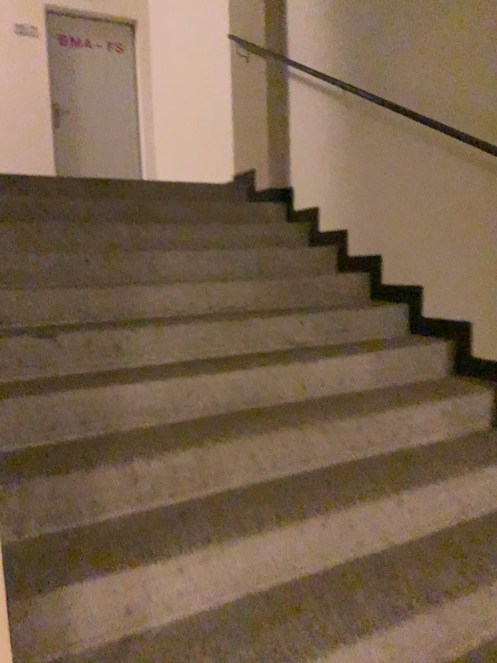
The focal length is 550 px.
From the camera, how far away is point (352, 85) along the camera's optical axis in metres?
3.15

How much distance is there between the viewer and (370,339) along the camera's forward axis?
2.60 m

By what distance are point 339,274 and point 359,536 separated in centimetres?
169

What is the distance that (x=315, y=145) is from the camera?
11.6 feet

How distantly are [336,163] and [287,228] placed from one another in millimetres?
515

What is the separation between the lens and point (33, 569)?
135 cm

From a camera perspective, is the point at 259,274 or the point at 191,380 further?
the point at 259,274

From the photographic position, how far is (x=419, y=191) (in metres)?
2.74

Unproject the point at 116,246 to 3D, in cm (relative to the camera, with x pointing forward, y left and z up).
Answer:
(290, 69, 41)

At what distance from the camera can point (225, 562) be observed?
4.83 feet

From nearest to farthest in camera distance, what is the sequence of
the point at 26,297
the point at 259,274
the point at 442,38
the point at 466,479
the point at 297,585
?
the point at 297,585, the point at 466,479, the point at 26,297, the point at 442,38, the point at 259,274

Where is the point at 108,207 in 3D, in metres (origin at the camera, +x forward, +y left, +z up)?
(3.27, 0.82, 0.69)

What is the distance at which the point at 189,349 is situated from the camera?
2277 mm

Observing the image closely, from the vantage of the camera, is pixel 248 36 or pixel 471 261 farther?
pixel 248 36

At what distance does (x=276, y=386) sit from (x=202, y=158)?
320cm

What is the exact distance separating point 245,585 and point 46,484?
61 cm

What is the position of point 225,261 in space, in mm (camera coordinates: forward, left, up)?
(3035, 122, 344)

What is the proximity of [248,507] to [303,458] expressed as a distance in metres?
0.30

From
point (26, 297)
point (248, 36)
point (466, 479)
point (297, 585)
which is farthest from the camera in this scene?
point (248, 36)

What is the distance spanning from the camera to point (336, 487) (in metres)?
1.80

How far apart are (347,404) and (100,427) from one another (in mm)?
953

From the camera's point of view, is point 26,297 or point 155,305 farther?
point 155,305

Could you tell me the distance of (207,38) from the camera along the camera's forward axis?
4.53 metres
